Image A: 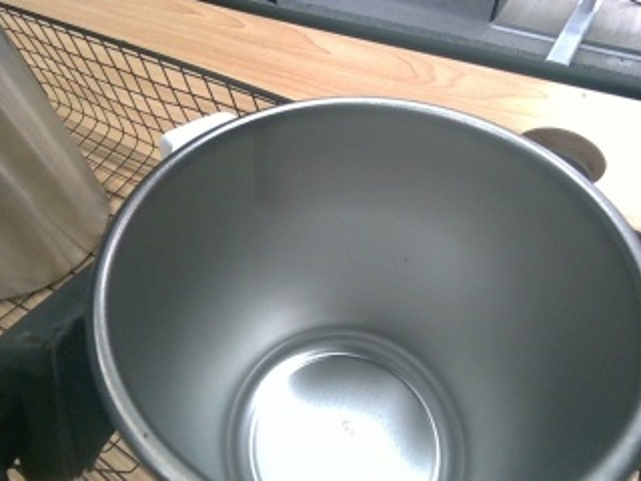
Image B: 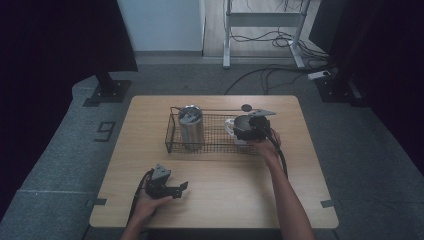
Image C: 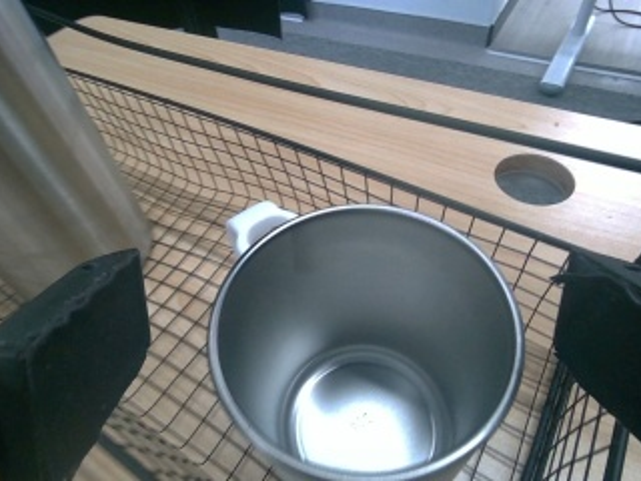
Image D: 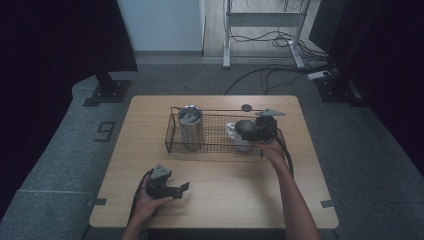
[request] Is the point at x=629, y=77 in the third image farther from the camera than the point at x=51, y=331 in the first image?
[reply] yes
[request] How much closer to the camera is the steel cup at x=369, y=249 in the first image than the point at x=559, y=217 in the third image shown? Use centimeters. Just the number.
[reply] 16.8
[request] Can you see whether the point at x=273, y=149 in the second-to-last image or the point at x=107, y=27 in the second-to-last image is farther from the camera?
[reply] point at x=107, y=27 in the second-to-last image
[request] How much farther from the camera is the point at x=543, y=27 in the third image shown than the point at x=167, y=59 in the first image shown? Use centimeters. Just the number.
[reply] 150.1
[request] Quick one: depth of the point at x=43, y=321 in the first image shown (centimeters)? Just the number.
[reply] 6.3
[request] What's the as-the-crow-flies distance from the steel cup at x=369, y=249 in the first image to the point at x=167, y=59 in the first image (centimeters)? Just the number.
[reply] 14.7
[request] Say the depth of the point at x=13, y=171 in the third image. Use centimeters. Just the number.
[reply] 19.1
